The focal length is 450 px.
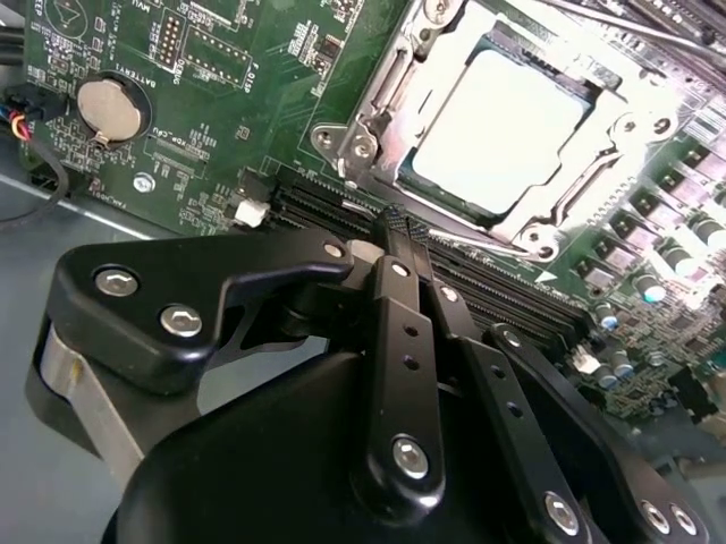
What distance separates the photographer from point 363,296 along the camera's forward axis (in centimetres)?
11.3

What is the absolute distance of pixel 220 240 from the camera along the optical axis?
0.095 meters

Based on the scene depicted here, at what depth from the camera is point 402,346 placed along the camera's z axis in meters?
0.086

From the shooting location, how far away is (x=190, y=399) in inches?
2.88

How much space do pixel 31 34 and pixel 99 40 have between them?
0.021m

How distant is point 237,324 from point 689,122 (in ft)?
0.495

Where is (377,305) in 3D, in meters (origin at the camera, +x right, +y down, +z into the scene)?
(0.003, 0.008, 0.098)

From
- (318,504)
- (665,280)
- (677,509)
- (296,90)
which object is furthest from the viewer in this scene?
(665,280)

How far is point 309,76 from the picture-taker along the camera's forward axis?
140mm

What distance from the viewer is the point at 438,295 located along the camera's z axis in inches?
4.78

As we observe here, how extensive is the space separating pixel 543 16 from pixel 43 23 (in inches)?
5.84

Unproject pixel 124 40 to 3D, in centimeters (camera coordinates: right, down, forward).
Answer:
(-7.3, -7.1, 13.7)

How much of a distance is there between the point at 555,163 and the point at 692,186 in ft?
0.154

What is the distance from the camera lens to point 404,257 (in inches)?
5.18

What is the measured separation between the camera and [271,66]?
139mm

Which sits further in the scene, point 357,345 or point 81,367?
point 357,345

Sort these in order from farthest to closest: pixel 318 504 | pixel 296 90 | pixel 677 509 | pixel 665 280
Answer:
1. pixel 665 280
2. pixel 296 90
3. pixel 677 509
4. pixel 318 504

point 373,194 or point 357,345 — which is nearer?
point 357,345

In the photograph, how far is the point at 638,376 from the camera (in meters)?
0.212

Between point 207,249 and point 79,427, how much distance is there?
0.127 ft

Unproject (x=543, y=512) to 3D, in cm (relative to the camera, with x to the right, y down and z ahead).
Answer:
(2.6, 3.4, 6.3)

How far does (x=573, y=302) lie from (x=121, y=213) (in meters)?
0.185

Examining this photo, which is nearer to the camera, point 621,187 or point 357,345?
point 357,345
